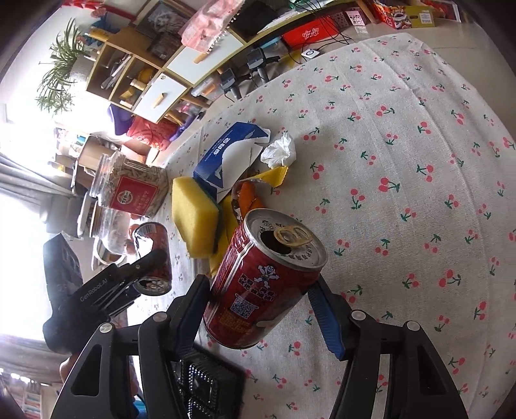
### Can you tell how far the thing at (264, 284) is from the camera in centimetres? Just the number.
8.9

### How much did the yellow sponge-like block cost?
The photo doesn't show what it cost, so I can't tell.

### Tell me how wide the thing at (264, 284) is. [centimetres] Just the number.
4.6

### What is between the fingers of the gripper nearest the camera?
A red drink can.

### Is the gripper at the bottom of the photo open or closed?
It is partly open, with a gap between its two fingers.

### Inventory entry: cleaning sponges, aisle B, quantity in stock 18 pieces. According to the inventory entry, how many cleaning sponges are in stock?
The entry lists 18 pieces in stock.

